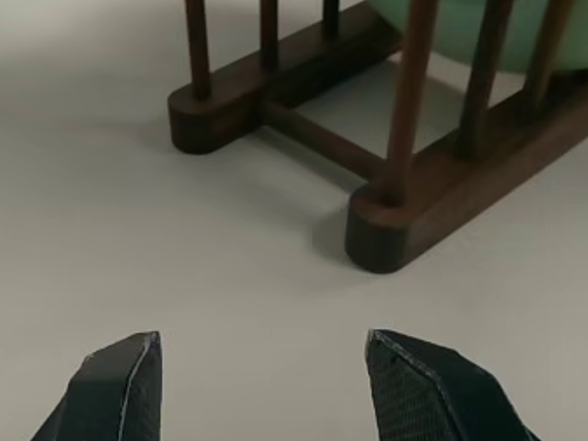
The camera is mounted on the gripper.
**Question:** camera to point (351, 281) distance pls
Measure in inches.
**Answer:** 8.7 in

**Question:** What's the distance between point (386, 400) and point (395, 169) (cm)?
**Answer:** 12.5 cm

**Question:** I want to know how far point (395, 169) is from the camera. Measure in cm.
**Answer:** 21.4 cm

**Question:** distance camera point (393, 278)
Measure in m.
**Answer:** 0.223 m

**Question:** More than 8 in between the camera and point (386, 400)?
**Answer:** No

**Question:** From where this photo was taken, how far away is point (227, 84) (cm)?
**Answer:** 27.9 cm

